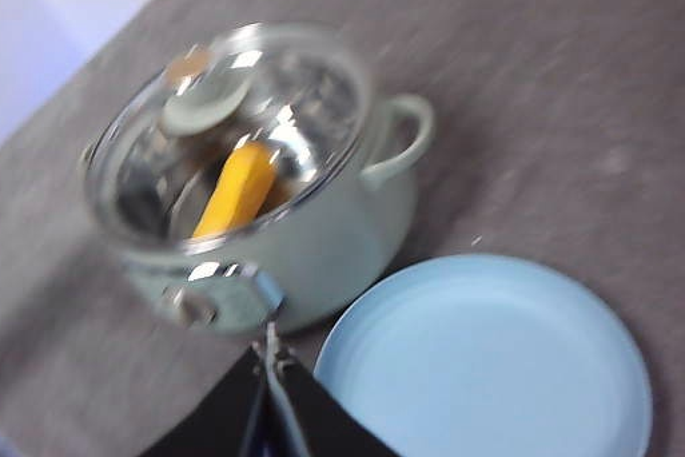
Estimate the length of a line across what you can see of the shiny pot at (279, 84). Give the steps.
Real size ~ 22.8 cm
Edge pixels: (150, 302), (365, 68)
Size in the image = sqrt((365 - 150)**2 + (302 - 68)**2) = 318 px
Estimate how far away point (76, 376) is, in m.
0.541
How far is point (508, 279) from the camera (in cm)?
42.5
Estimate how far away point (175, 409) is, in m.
0.479
